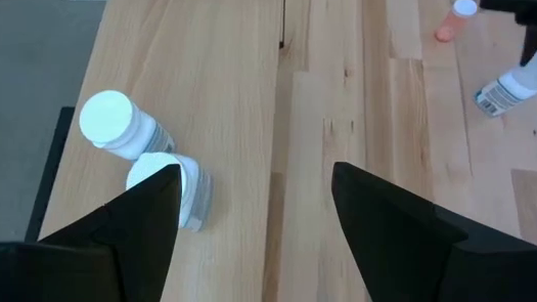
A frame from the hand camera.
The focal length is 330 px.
(1) Would the small white bottle at x=524, y=81 be in the half of this photo touching the neighbouring image if the neighbour went on the left?
A: yes
B: no
Solution: B
(2) If the image centre were the origin and the x-axis pointed left, would the small pale bottle at x=464, y=6's x value be positive or negative?
A: positive
B: negative
Solution: B
(3) The larger white cap at x=107, y=111 lands on which side, right or left, if the image is flipped side-to-side?
A: right
B: left
Solution: A
(4) Which vertical line of a 3x3 composition grid lies closer to the small pale bottle at x=464, y=6: right or left?
A: right
B: left
Solution: A
(5) Which of the larger white cap at x=107, y=111 or the small pale bottle at x=464, y=6 could the wrist camera touch with a longer straight move?
A: the small pale bottle
B: the larger white cap
Solution: A
(6) Horizontally speaking, is the small white bottle at x=524, y=81 between the larger white cap at x=107, y=111 and the right edge of the image?
A: yes
B: no
Solution: A
